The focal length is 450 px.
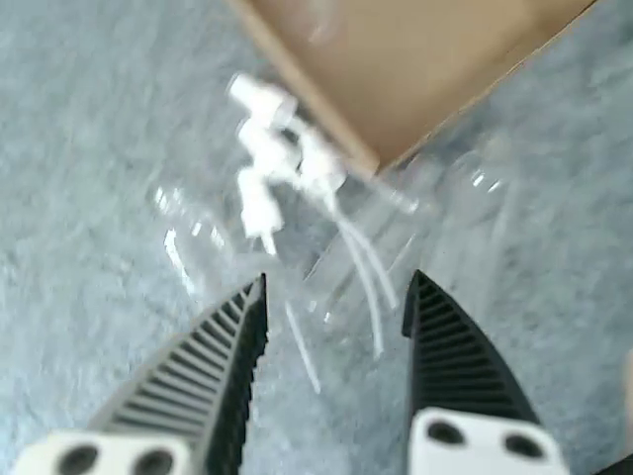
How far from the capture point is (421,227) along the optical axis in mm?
275

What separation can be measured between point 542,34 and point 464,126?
71 mm

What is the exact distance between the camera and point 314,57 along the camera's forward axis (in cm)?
28.7

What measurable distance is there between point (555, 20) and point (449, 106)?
0.078m

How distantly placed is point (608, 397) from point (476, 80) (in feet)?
0.676

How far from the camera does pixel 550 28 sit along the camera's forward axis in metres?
0.268

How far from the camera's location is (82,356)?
29.8cm

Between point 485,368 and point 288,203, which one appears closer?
point 485,368

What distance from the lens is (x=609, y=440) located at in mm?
265

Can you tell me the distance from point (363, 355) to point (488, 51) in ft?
0.663

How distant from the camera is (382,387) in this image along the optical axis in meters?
0.276

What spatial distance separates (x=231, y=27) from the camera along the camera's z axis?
0.292 metres

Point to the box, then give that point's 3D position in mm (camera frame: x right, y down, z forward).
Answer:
[396, 69], at (51, -109, 283)

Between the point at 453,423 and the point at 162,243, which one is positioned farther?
the point at 162,243

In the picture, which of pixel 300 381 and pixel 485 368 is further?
pixel 300 381

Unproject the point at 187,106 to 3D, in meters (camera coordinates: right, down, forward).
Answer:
(-0.084, -0.089, 0.293)

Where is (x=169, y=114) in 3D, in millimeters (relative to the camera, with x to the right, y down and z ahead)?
(-96, -84, 295)

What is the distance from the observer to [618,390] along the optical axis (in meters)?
0.264
